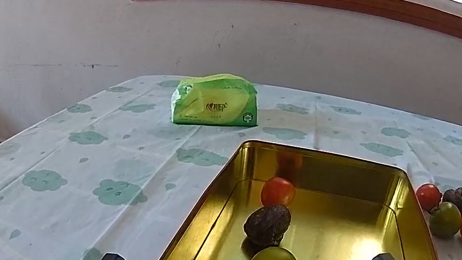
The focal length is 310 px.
- Is it a mistake to try to cover the dark wrinkled fruit at (x=265, y=226) with a cloth cut exactly to the outline of the green tissue pack?
- No
- If one were laid flat on top of the other, which could completely hide the other from above, the dark wrinkled fruit at (x=265, y=226) or the green tissue pack?
- The green tissue pack
- Suppose you skip the red tomato at (x=277, y=191) except when it is farther from the camera than the green tissue pack. Do you skip the red tomato at (x=277, y=191)?
- Yes
